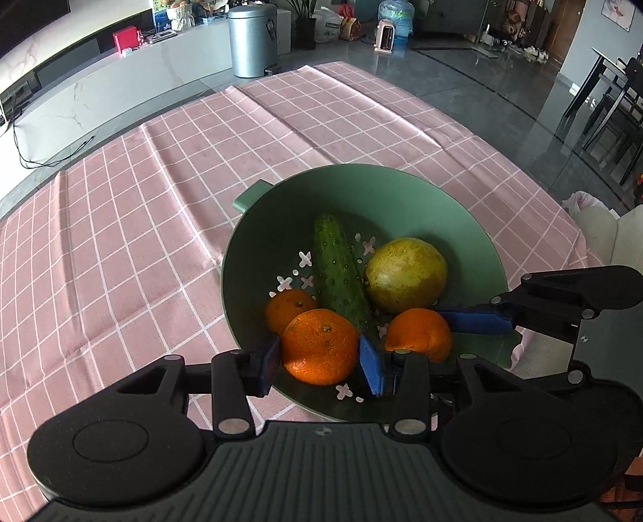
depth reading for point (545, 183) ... 1089mm
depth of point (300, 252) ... 273mm
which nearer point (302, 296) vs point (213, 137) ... Point (302, 296)
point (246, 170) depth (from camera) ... 343mm
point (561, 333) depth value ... 117mm
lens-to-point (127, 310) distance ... 241mm
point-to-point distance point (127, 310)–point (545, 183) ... 1566mm
